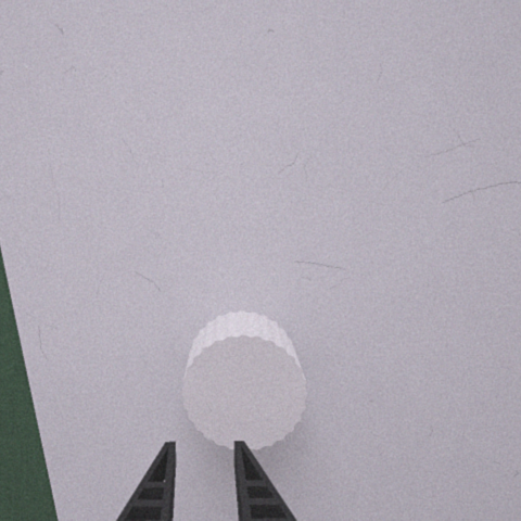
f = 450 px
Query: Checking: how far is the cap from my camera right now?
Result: 17.2 cm
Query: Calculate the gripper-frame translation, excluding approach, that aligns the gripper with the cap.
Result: 1.5 cm to the right, then 0.6 cm up
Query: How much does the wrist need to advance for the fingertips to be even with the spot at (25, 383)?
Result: 6.4 cm
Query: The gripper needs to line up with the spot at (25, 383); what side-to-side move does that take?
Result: 8.4 cm to the left
